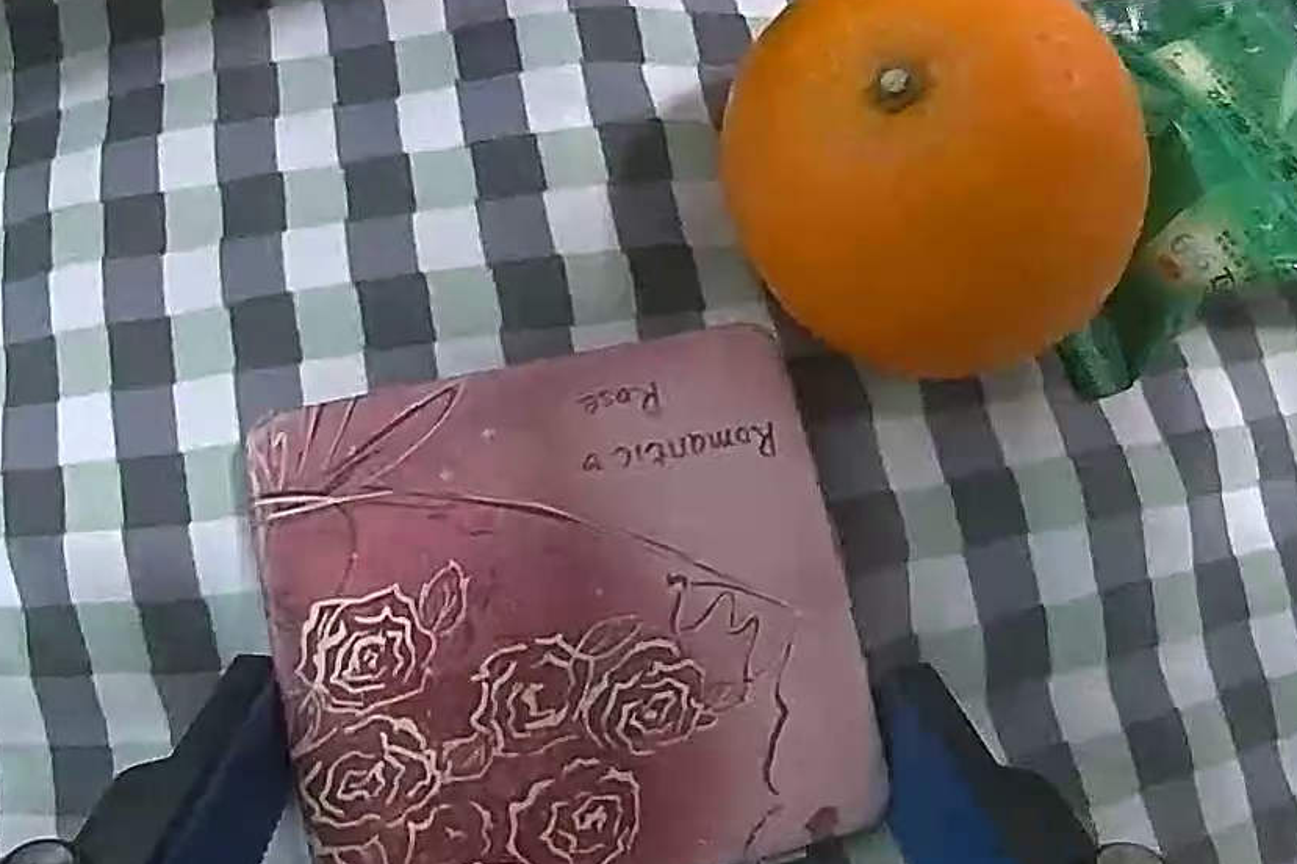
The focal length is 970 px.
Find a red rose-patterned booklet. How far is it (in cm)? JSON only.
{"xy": [560, 615], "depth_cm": 12.9}
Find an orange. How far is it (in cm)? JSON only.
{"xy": [934, 143], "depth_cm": 12.1}
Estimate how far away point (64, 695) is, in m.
0.143
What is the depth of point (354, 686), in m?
0.125
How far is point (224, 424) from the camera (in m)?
0.158
